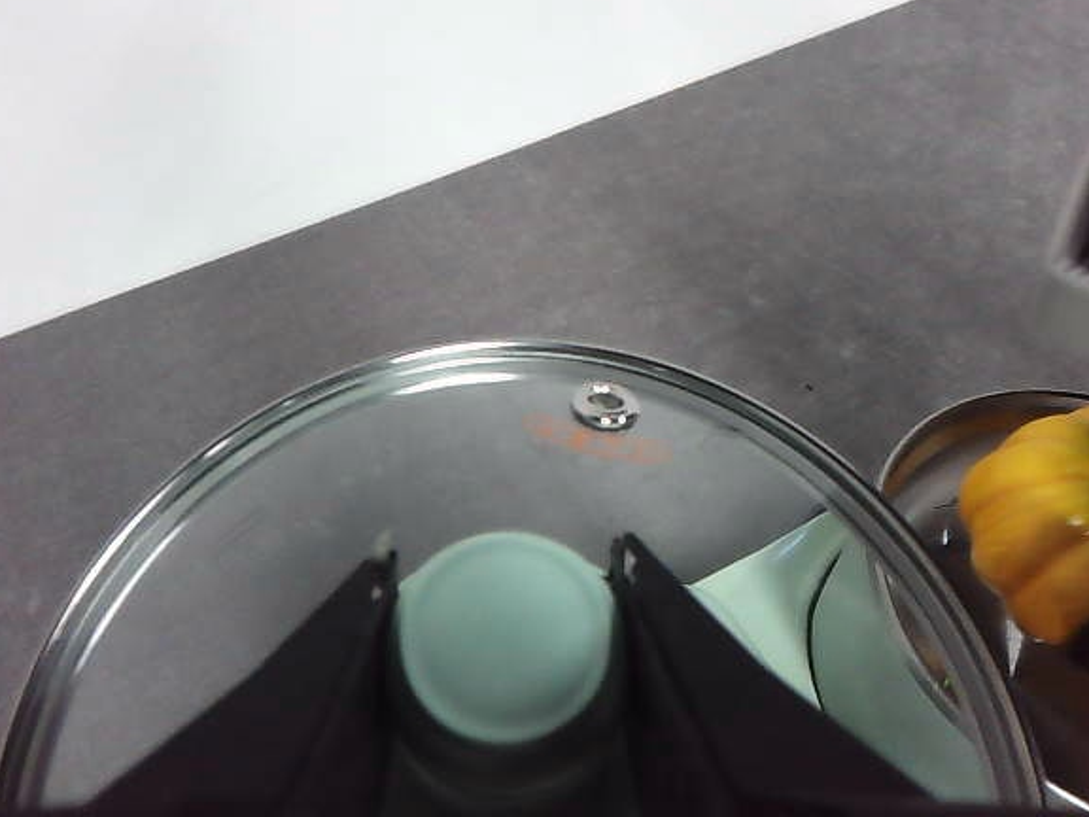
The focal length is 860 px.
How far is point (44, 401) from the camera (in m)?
0.524
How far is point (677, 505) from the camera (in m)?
0.161
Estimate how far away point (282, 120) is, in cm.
55.5
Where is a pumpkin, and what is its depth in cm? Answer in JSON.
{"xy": [1027, 500], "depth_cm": 28.1}
